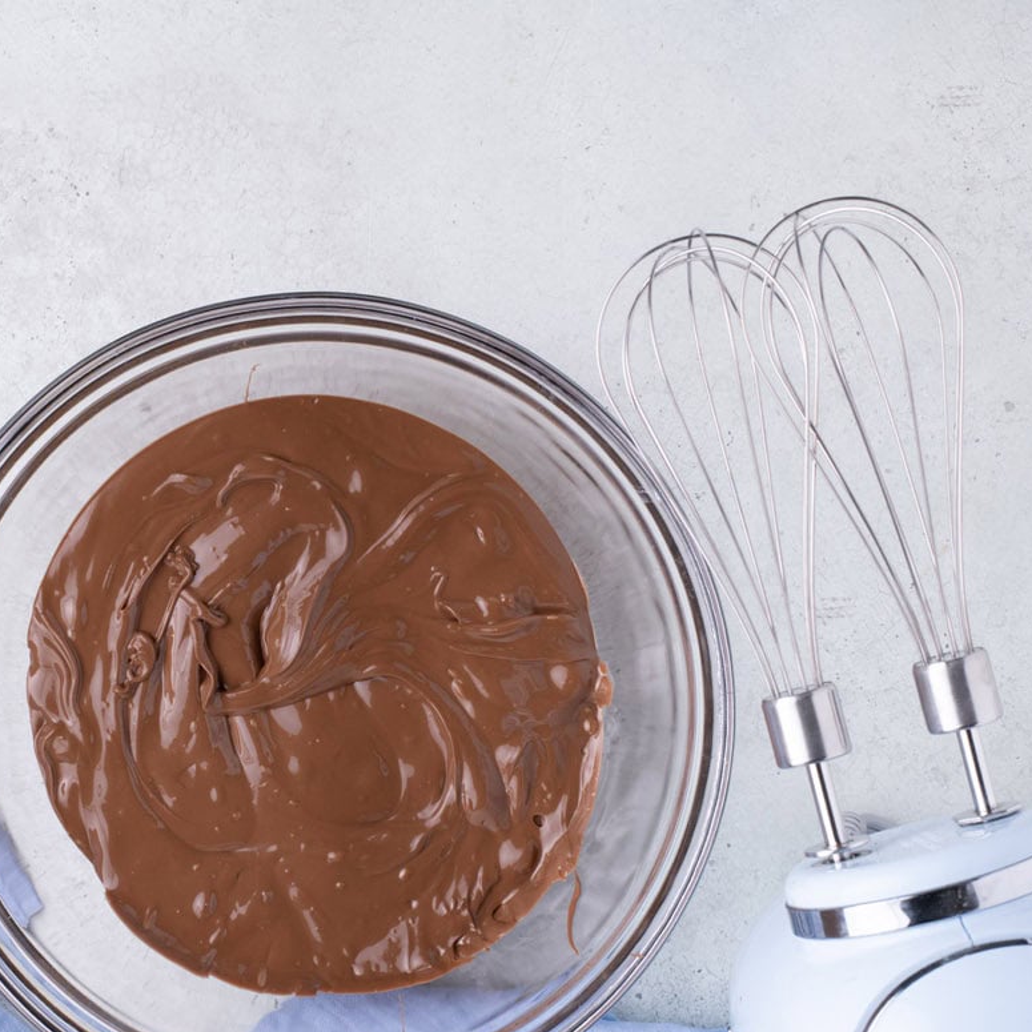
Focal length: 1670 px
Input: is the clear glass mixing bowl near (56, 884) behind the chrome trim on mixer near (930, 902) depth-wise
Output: Yes.
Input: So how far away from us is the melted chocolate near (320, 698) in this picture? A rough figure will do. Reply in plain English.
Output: The range from the camera to the melted chocolate near (320, 698) is 43 centimeters.
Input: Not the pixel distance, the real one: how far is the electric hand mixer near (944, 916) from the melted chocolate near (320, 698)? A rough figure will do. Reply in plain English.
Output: The straight-line distance between the electric hand mixer near (944, 916) and the melted chocolate near (320, 698) is 16 centimeters.
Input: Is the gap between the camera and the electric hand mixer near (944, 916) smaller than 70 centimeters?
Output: Yes.
